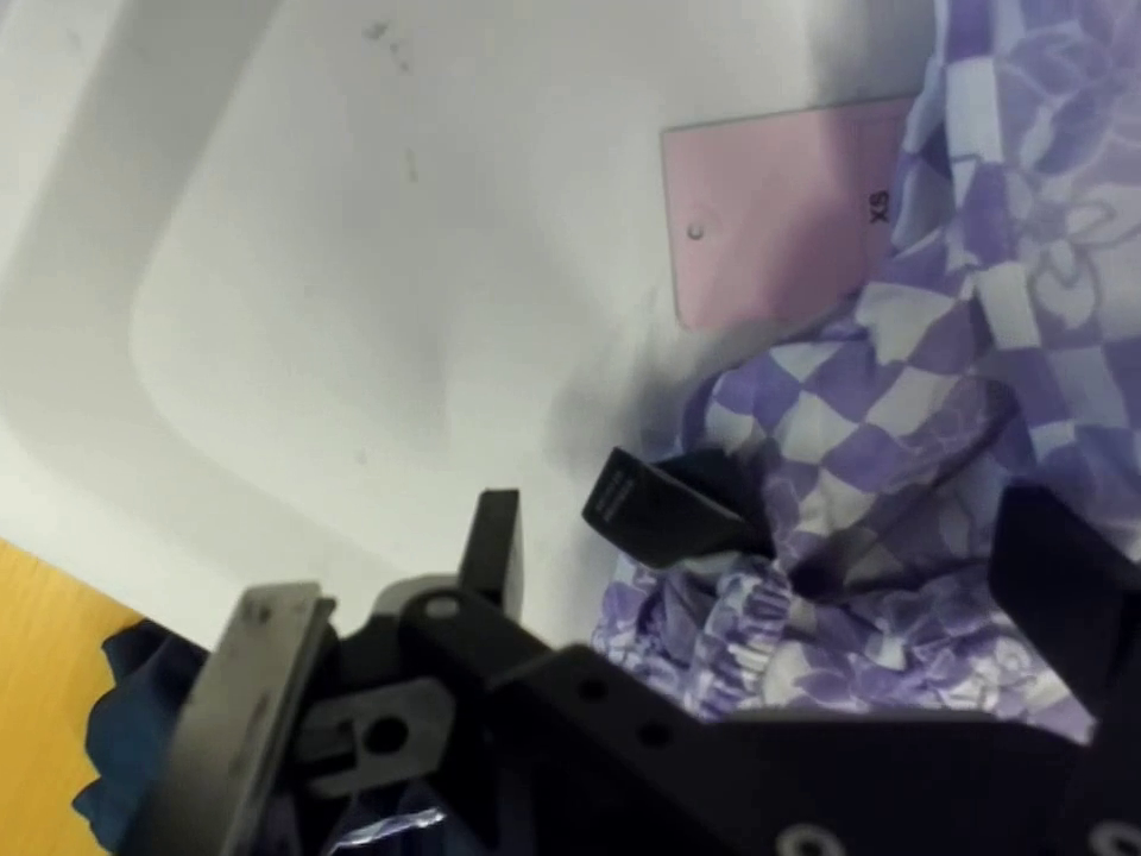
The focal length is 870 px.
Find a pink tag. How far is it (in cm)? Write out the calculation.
Pixel: (780, 180)
Edges: (784, 115), (807, 318)
Apparent span = √((807 - 784)² + (318 - 115)²) = 204 px
Physical span ≈ 4.0 cm
Depth = focal length · physical span / apparent span = 870 · 4.0 / 204 = 17.1 cm
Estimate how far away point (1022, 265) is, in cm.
13.9
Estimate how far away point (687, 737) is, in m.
0.081
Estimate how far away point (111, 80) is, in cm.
16.4
